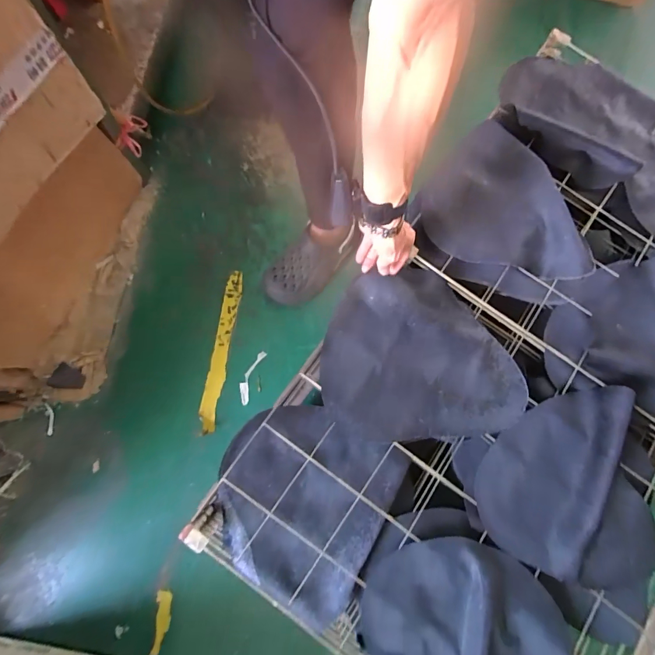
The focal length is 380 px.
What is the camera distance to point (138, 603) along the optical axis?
81.0 centimetres

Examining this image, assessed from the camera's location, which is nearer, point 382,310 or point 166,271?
point 382,310

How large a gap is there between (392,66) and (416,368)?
1.497ft

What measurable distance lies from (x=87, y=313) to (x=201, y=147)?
51.6cm

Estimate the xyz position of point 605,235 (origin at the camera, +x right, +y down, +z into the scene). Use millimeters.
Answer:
(630, -208, 869)

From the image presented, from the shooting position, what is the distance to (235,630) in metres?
0.810

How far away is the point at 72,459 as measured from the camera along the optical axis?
2.797 ft

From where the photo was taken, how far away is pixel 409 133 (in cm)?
36.9

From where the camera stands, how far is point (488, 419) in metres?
0.662

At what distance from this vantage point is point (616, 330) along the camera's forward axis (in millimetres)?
709

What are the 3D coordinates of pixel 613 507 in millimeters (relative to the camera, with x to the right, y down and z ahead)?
(471, 297, 632)

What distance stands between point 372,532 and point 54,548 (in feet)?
2.293

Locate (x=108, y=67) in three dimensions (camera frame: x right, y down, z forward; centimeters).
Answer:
(-56.5, -67.1, 99.0)

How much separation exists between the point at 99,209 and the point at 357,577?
2.950 feet

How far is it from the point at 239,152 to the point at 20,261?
1.877ft

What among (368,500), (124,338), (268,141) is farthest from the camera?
(268,141)

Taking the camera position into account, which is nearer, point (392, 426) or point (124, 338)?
point (392, 426)

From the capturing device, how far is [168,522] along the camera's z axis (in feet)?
2.735

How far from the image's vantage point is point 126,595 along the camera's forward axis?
2.677 feet

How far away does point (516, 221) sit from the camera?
72.3cm

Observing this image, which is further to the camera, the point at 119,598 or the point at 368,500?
the point at 119,598

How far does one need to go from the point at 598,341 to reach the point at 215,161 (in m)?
0.972

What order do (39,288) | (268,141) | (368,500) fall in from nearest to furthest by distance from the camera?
(368,500) < (39,288) < (268,141)
